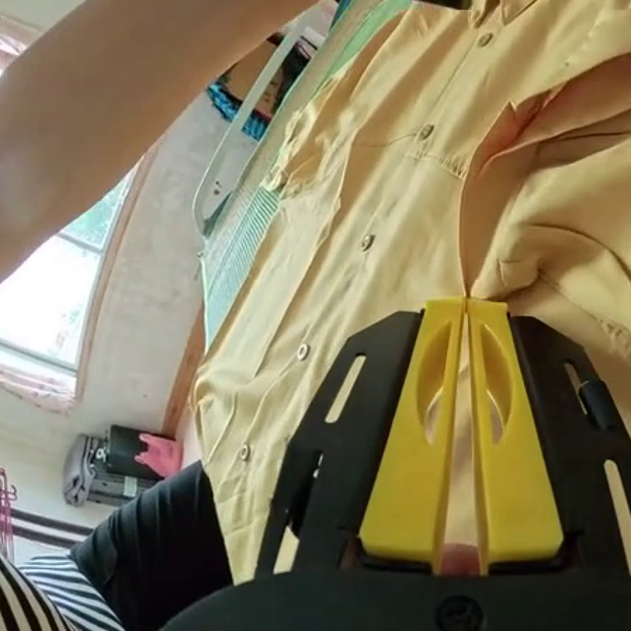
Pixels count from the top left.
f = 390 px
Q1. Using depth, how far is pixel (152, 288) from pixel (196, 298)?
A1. Approx. 0.36 metres.

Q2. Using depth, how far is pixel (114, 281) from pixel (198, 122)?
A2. Approx. 1.29 metres.

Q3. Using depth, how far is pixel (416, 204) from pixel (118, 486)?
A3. Approx. 3.77 metres.

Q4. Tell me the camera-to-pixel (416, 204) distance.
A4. Approx. 0.24 metres.

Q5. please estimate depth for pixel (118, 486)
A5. Approx. 3.16 metres.

